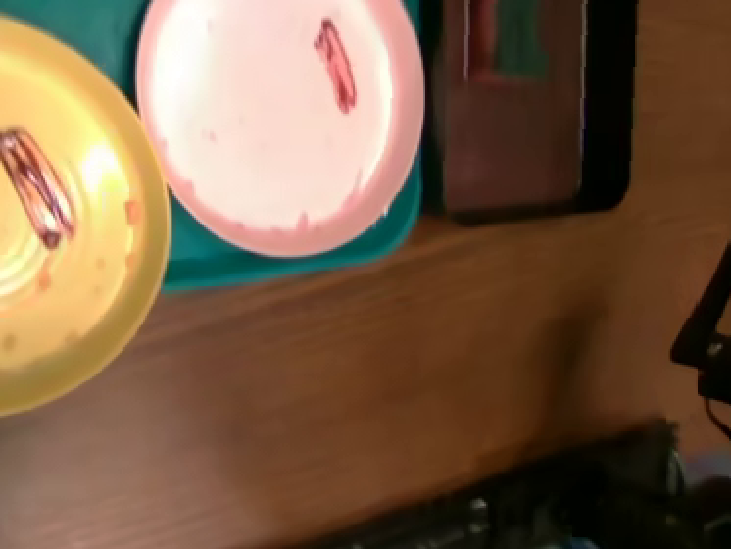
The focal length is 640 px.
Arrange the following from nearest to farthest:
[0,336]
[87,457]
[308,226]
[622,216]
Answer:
[0,336] → [87,457] → [308,226] → [622,216]

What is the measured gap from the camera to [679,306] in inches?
25.57

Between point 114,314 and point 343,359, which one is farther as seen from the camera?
point 343,359

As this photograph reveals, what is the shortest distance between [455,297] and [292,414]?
153mm

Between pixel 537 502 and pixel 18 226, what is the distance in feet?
1.475

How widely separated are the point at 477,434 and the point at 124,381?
0.288 meters

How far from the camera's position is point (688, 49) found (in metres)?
0.602

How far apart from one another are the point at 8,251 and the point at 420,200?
25.7 centimetres

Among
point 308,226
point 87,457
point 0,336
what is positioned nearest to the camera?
point 0,336

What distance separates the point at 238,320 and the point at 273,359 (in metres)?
0.037

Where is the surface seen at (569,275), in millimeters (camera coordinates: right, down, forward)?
(168, 1, 552)

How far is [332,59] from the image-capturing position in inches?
15.58

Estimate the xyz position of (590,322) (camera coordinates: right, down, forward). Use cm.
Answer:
(19.4, 4.2, 57.6)

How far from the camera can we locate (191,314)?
0.366 m

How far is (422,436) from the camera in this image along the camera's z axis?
48.3cm

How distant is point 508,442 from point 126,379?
0.326 m

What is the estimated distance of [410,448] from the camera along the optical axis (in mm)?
478

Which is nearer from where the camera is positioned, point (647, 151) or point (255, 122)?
point (255, 122)

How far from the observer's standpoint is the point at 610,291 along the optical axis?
58.6 cm

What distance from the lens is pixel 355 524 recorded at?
45.8 cm

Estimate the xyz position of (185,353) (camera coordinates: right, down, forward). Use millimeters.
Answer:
(-107, 47, 367)

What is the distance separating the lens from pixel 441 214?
0.464 m

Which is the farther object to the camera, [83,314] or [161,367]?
[161,367]
